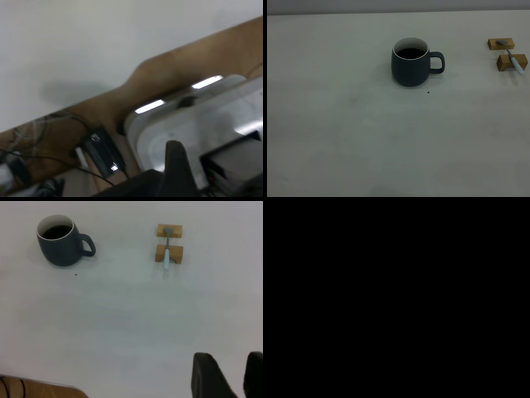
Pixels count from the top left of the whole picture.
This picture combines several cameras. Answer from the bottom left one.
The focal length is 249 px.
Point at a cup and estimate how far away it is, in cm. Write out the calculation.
Location: (61, 248)
Opposite edges: (54, 215), (74, 263)
Apparent size = √((74 - 54)² + (263 - 215)²) = 52 px
Actual size ≈ 11.3 cm
Depth = focal length · actual size / apparent size = 249 · 11.3 / 52 = 54.1 cm
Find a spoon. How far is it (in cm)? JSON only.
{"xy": [167, 249], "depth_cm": 54.8}
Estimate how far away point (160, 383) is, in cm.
44.7
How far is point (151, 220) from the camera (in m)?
0.652
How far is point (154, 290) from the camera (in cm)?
54.6
